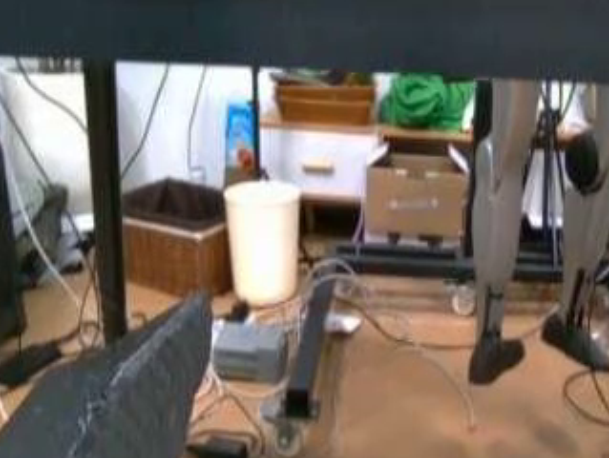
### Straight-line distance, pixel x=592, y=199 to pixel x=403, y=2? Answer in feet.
roughly 3.7 feet

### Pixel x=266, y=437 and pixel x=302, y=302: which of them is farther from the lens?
pixel x=302, y=302

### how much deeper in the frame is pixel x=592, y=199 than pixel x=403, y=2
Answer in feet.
roughly 3.1 feet

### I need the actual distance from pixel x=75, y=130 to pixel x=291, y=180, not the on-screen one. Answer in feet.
roughly 2.6 feet

